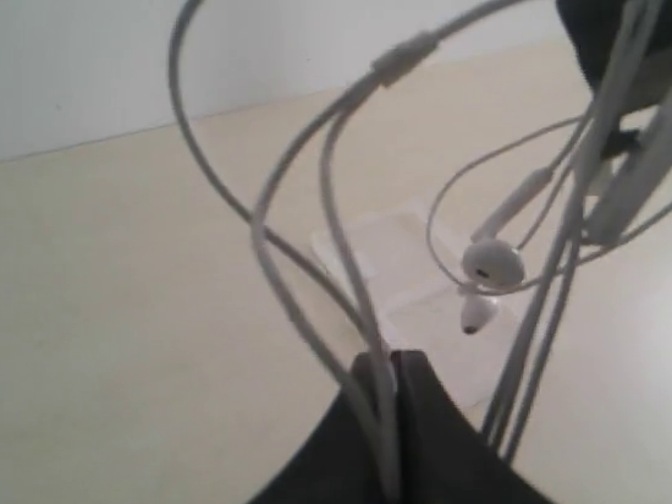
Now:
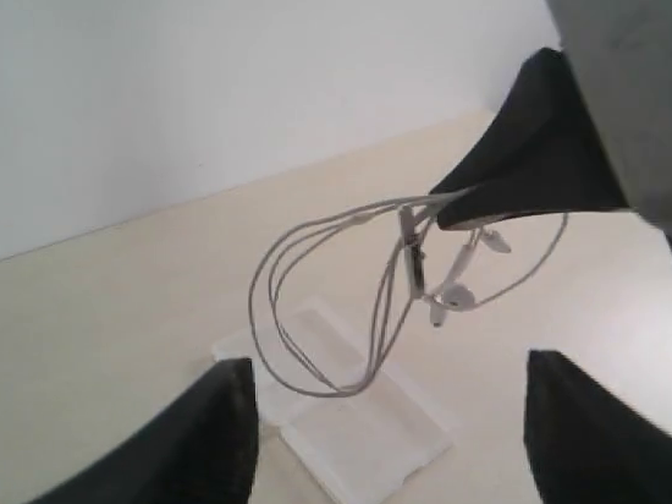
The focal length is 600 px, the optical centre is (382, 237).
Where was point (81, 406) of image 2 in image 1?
[186, 281]
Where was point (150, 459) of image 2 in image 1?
on the gripper
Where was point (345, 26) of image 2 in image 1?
out of view
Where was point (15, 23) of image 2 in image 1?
out of view
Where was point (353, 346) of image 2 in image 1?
[454, 254]
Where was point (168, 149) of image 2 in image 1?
[275, 38]
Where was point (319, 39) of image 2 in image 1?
out of view
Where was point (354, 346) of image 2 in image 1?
[455, 254]
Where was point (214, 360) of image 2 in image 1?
[313, 252]
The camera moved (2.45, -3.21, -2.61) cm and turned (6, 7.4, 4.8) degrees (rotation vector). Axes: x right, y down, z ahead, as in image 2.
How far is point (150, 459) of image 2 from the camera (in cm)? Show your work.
In image 1: it moves with the camera, so can't triangulate
Depth: about 8.0 cm
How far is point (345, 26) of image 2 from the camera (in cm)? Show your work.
In image 1: out of view, so can't triangulate
Depth: about 69.4 cm
